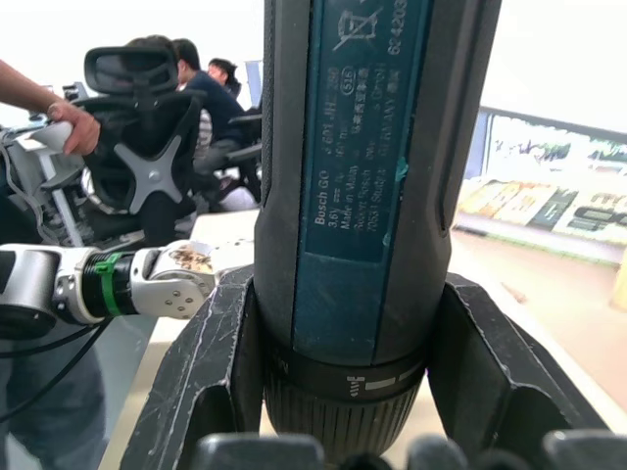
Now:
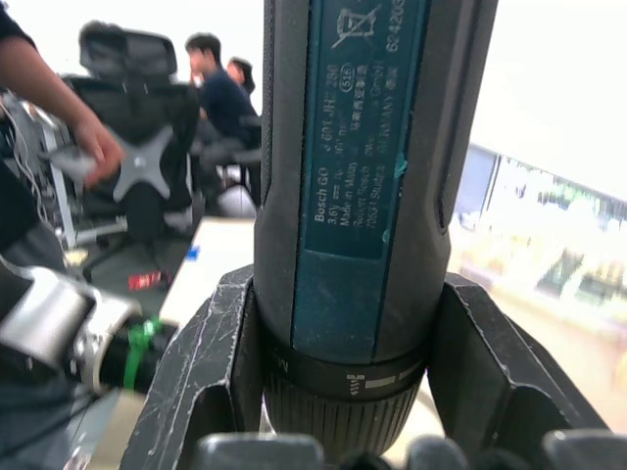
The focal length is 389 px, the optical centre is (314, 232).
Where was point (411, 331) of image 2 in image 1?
on the gripper
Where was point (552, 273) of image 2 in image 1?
[545, 213]
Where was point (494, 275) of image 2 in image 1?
[487, 222]
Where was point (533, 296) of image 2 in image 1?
[528, 235]
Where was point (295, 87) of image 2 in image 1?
on the gripper
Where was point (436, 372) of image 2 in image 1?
on the gripper
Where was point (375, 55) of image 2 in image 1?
on the gripper
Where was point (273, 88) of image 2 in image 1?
on the gripper
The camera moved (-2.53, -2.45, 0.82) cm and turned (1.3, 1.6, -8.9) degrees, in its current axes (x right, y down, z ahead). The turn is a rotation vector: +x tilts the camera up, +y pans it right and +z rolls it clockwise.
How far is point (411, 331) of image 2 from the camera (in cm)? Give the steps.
In image 1: it moves with the camera, so can't triangulate
Depth ≈ 7.0 cm
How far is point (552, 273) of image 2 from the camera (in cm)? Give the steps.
In image 1: (545, 213)
Lens distortion: small
With the camera's turn undone = (545, 213) rotated by (-1.3, -1.6, 8.9) degrees = (530, 257)
Parallax in x = 530 - 552 = -22 px
Pixels from centre = 530 - 314 = 216 px
Depth = (focal length * move right - pixels from centre * move ahead) / parallax = (389 * (-2.53) - 216 * 0.82) / (-22) = (-984.17 - 177.12) / (-22) = -1161.29 / (-22) = 52.8 cm
